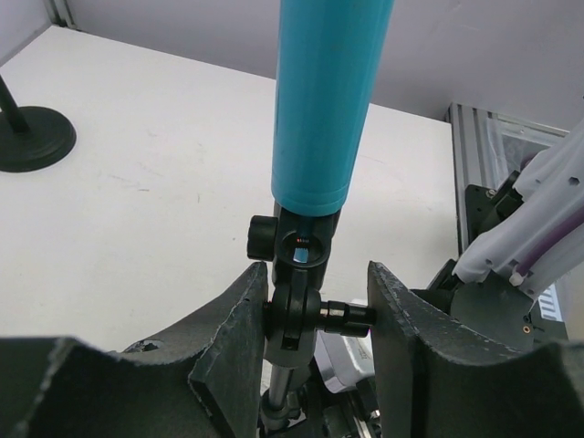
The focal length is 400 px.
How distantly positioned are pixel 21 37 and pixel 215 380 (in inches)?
31.62

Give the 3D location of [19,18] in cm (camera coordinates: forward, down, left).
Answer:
(65.9, -32.1, 43.6)

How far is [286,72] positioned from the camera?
106 mm

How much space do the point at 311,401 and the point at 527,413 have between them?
25.0cm

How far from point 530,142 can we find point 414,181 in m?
0.273

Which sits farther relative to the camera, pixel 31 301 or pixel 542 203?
pixel 31 301

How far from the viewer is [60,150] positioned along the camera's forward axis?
52.6 cm

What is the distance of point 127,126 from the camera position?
0.577 metres

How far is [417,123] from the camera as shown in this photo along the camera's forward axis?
0.656m

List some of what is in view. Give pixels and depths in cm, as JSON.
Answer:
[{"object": "tripod stand", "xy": [297, 306], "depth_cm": 12.5}, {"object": "cyan microphone", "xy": [324, 99], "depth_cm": 10.6}]

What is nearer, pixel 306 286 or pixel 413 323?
pixel 413 323

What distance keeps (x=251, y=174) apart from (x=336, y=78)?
45.2 cm

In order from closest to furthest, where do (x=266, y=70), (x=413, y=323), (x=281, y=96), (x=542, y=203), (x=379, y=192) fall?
(x=413, y=323)
(x=281, y=96)
(x=542, y=203)
(x=379, y=192)
(x=266, y=70)

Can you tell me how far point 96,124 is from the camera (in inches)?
22.52

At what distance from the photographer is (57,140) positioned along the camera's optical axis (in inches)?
20.77

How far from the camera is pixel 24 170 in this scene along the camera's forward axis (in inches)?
20.06

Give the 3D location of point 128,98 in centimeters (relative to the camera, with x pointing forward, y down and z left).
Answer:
(61.1, -18.3, 24.7)

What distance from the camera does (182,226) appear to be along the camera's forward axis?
489mm
